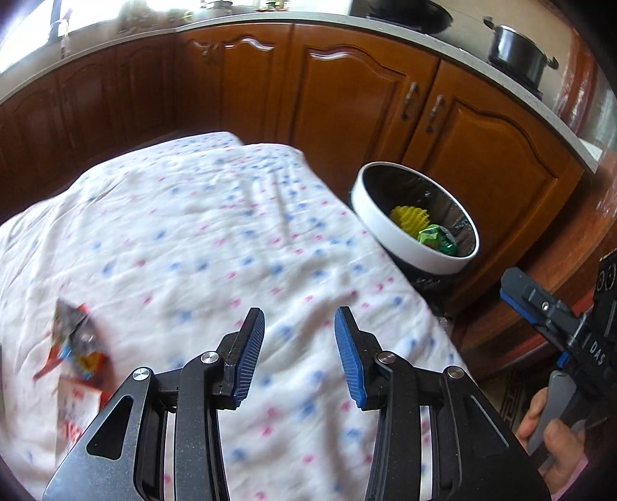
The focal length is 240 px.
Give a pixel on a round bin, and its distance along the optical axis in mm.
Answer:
[408,247], 228 mm

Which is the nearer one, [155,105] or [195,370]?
[195,370]

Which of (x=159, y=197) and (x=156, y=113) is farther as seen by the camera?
(x=156, y=113)

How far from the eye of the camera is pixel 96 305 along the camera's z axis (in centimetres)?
15.4

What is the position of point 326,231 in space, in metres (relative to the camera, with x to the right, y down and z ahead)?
(0.031, -0.023, 0.250)

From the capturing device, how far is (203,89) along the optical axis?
88.5cm

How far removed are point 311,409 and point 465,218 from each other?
13.31 inches

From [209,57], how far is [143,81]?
47.8cm

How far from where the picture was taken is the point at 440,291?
24.2 cm

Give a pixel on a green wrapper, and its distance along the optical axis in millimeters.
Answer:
[435, 239], 298 millimeters

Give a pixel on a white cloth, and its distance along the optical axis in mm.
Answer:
(200, 239), 220 mm

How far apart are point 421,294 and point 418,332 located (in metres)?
0.069

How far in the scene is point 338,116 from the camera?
60.4 cm

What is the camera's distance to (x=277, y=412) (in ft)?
0.443

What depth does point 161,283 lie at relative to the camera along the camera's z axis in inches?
7.22

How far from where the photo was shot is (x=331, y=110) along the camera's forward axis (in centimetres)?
60.3

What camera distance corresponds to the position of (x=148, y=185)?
258 millimetres

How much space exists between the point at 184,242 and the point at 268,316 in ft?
0.365

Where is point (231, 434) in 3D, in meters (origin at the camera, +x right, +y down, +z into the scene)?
(-0.043, 0.121, 0.120)

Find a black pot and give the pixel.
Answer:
[516, 54]

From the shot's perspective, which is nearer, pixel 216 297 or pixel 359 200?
pixel 216 297
